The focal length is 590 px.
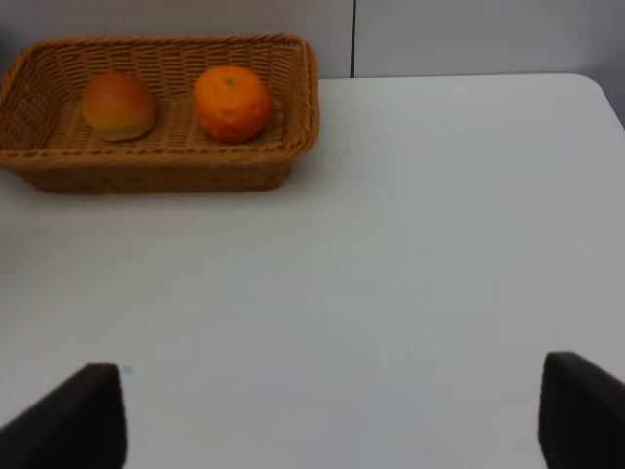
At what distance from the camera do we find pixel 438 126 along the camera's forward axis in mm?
602

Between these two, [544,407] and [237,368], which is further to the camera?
[237,368]

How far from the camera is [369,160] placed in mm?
570

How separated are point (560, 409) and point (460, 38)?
0.580 m

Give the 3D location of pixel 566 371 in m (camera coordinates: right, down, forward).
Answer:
(0.046, 0.024, 0.107)

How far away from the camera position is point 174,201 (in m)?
0.540

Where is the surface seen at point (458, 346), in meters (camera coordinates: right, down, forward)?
(0.106, 0.077, 0.425)

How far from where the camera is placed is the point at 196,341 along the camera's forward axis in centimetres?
43.6

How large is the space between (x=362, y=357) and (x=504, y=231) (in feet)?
0.572

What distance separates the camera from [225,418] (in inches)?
15.51

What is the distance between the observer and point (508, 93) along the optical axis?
63.6cm

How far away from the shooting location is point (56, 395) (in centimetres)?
10.2

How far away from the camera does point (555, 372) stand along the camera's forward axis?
111 millimetres

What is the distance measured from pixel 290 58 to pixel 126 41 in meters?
0.165

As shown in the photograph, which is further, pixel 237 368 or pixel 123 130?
pixel 123 130

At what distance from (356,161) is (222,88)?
0.144m

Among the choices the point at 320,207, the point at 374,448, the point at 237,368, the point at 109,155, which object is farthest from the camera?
the point at 320,207

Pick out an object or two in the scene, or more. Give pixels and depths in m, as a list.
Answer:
- orange (231, 103): 0.535 m
- tan basket (293, 148): 0.481 m
- peach-like fruit (117, 106): 0.548 m
